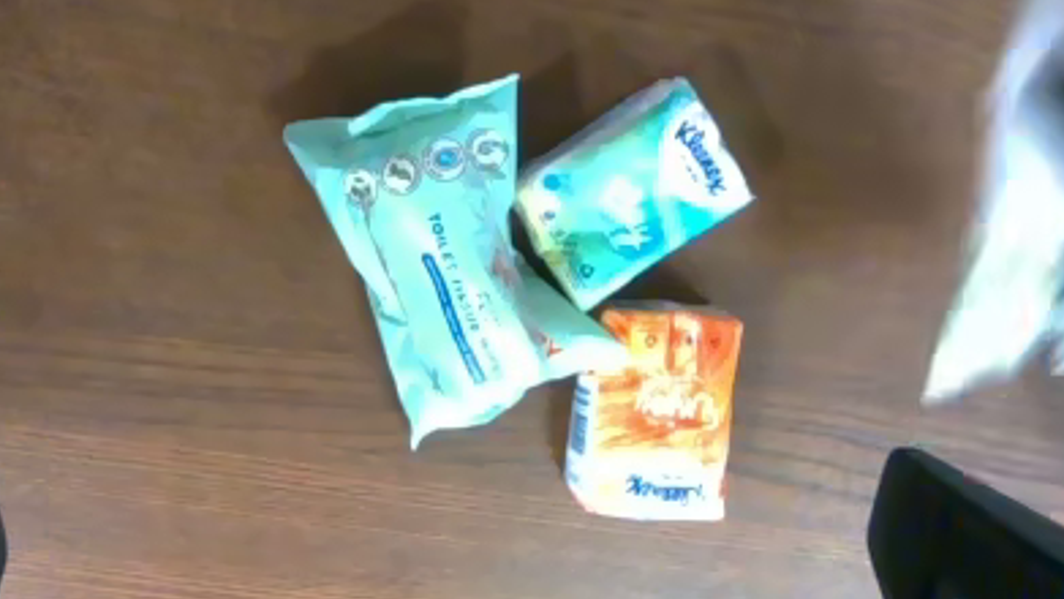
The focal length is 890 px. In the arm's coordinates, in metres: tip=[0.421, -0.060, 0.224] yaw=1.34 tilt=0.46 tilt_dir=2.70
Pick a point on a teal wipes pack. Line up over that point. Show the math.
Teal wipes pack: pixel (406, 164)
Going straight down, the gripper lands at: (377, 287)
Offset right in the picture ≈ 0.010 m
Offset up in the picture ≈ 0.041 m
Picture right, in the arm's axes = (cos(yaw), sin(yaw)) = (cos(1.34), sin(1.34)) = (0.229, 0.973)
Picture up, in the arm's axes = (-sin(yaw), cos(yaw)) = (-0.973, 0.229)
Move = offset right * picture right + offset up * picture up = 0.010 * (0.229, 0.973) + 0.041 * (-0.973, 0.229) = (-0.038, 0.019) m
New position = tip + move = (0.421, -0.060) + (-0.038, 0.019) = (0.383, -0.041) m
Distance to move = sqrt((-0.038)^2 + 0.019^2) = 0.042 m
Lined up to begin with (within 0.02 m)? 0.042 >= 0.02, so no
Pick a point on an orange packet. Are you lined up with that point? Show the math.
Orange packet: pixel (649, 436)
Going straight down, the gripper lands at: (377, 287)
Offset right in the picture ≈ 0.097 m
Offset up in the picture ≈ -0.053 m
Picture right, in the arm's axes = (cos(yaw), sin(yaw)) = (cos(1.34), sin(1.34)) = (0.229, 0.973)
Picture up, in the arm's axes = (-sin(yaw), cos(yaw)) = (-0.973, 0.229)
Move = offset right * picture right + offset up * picture up = 0.097 * (0.229, 0.973) + (-0.053) * (-0.973, 0.229) = (0.074, 0.082) m
New position = tip + move = (0.421, -0.060) + (0.074, 0.082) = (0.495, 0.022) m
Distance to move = sqrt(0.074^2 + 0.082^2) = 0.110 m
Lined up (within 0.02 m)? 0.110 >= 0.02, so no
